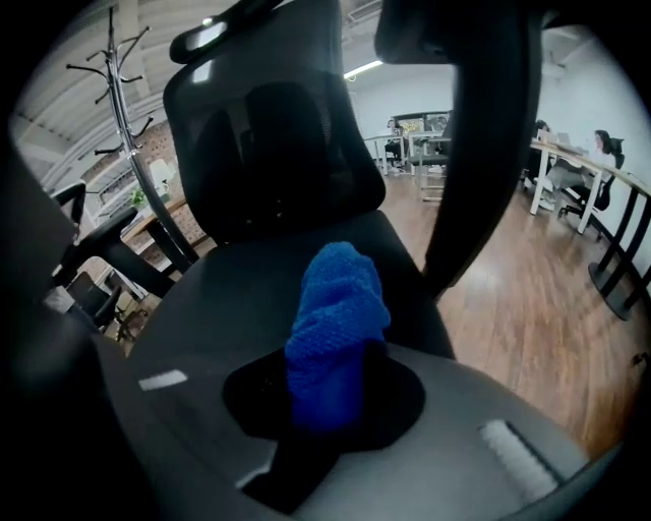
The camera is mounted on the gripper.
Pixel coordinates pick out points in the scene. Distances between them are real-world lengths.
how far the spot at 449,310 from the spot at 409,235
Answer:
26.3 in.
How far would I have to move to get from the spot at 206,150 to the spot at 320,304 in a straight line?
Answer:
16.0 in.
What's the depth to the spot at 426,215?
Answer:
50.1 in.
